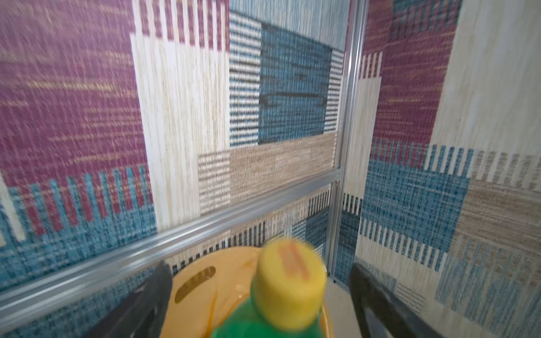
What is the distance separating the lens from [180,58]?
0.889 ft

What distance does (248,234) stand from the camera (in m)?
0.46

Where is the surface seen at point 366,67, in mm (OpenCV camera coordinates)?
(307, -260, 546)

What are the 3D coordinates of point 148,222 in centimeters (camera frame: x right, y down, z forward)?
(-17.8, 8.9, 30.3)

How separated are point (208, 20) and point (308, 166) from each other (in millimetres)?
405

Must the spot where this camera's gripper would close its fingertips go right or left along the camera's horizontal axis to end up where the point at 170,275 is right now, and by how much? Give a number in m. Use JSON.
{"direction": "left", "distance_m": 0.043}

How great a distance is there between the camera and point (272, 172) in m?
0.46

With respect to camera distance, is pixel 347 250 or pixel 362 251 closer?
pixel 362 251

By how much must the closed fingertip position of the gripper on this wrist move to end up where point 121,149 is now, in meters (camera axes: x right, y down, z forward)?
(-0.185, -0.068, 0.159)

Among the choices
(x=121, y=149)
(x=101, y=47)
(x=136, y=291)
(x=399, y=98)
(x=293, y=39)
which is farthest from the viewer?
(x=399, y=98)

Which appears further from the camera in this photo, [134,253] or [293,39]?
[293,39]

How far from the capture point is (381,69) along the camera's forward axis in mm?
517

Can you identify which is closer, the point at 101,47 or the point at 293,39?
the point at 101,47

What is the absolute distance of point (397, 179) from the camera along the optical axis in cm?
53.1

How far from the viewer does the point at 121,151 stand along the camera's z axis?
25.4cm

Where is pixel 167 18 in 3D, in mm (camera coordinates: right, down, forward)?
(-121, -179, 249)

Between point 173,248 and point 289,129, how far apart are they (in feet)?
1.09

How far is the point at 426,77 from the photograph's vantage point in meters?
0.45

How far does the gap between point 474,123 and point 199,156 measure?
57.1 cm

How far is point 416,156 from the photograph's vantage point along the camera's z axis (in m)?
0.49

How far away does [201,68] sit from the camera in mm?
292

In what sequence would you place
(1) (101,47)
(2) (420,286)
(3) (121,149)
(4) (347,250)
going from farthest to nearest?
(4) (347,250) > (2) (420,286) > (3) (121,149) > (1) (101,47)

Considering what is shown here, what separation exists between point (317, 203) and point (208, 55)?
0.53 m

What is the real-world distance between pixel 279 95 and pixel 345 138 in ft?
1.03

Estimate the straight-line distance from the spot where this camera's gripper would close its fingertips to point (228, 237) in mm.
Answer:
351

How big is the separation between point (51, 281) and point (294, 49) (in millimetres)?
517

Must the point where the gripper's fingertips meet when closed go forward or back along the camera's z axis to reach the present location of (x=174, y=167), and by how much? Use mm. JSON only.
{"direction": "forward", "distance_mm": 212}
